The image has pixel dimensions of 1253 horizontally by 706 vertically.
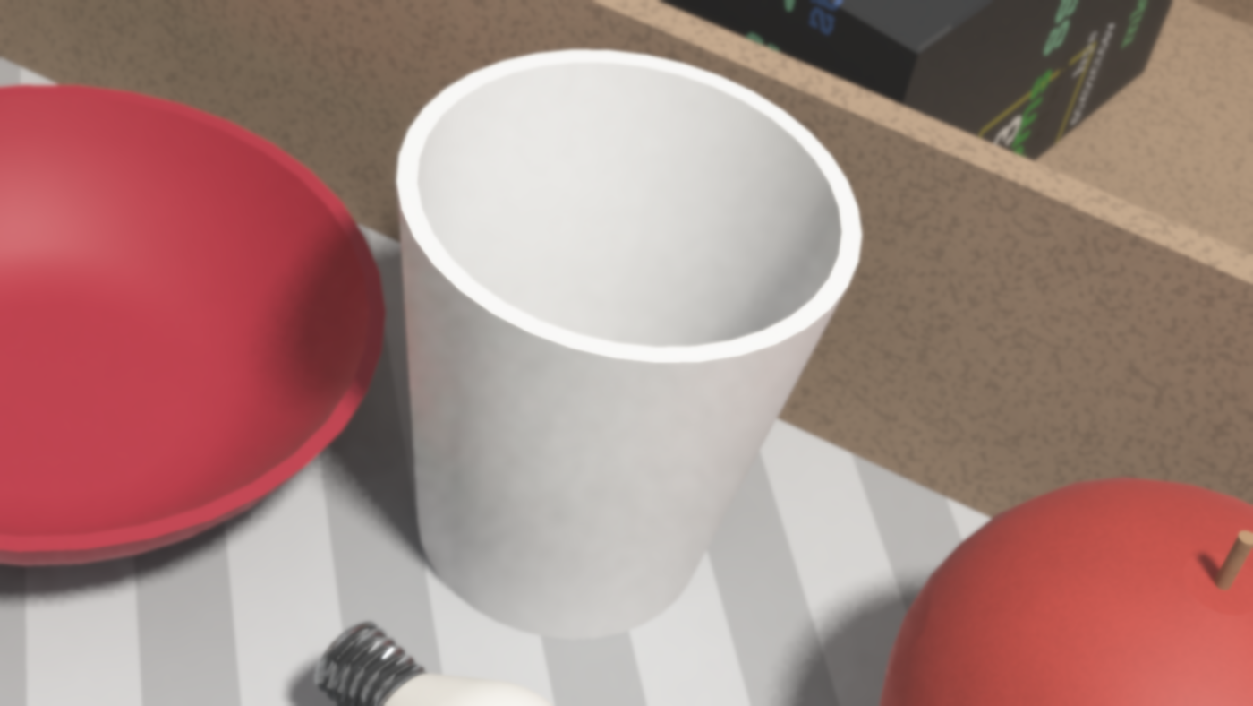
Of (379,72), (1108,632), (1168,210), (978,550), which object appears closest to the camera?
(1108,632)

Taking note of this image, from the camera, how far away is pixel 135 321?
420 millimetres

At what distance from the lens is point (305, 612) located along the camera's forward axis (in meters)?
0.383

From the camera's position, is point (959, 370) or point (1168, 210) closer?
point (959, 370)

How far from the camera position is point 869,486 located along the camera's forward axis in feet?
1.399

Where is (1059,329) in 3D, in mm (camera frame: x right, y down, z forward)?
(76, -4, 392)

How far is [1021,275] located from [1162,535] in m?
0.074

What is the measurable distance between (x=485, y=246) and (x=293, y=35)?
0.243 feet

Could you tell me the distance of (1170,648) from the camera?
0.313 m

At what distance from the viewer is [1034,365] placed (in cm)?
39.9

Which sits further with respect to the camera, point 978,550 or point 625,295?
point 625,295

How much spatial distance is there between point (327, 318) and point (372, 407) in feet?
0.072

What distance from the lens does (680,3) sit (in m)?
0.435

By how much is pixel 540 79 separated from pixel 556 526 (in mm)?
74

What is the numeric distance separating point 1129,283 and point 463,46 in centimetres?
12.9

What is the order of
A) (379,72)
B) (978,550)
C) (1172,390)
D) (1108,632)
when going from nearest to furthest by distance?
1. (1108,632)
2. (978,550)
3. (1172,390)
4. (379,72)

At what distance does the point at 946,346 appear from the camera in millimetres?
405

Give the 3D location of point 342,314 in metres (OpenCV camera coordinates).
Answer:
(-0.051, -0.007, 0.404)

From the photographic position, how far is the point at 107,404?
0.404 meters

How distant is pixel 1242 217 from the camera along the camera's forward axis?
500mm

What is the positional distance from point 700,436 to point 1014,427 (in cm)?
8.8

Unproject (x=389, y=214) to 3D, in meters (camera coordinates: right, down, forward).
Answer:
(-0.048, -0.028, 0.449)

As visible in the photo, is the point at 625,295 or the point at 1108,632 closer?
the point at 1108,632
